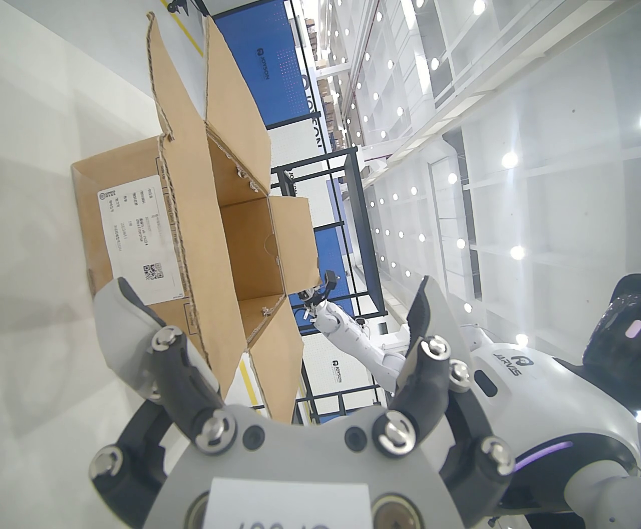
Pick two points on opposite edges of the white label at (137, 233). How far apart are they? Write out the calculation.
Actual size ≈ 12.7 cm
Edge pixels: (127, 183), (152, 303)
Size in pixels = √((152 - 127)² + (303 - 183)²) = 123 px
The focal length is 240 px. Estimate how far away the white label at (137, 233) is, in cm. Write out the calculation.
Distance from the camera = focal length · actual size / size in pixels = 240 · 12.7 / 123 = 24.8 cm
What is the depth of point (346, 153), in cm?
103.1
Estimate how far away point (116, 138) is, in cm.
31.9
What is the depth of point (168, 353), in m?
0.07
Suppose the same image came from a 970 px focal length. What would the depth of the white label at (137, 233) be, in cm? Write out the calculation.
Distance from the camera = focal length · actual size / size in pixels = 970 · 12.7 / 123 = 100.2 cm
